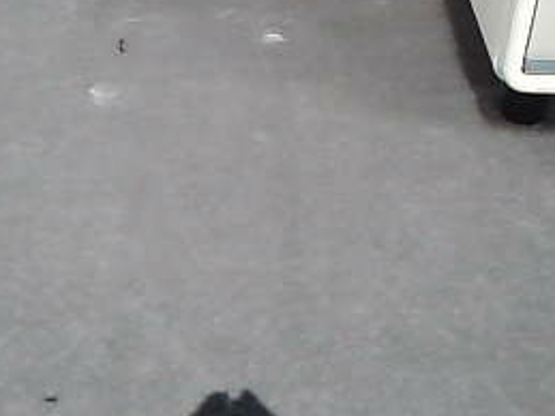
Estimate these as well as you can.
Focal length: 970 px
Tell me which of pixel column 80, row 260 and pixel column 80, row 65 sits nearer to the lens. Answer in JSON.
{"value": "pixel column 80, row 260"}
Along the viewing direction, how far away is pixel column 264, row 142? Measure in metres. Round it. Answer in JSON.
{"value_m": 0.41}
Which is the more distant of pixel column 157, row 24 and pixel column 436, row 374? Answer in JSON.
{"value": "pixel column 157, row 24"}
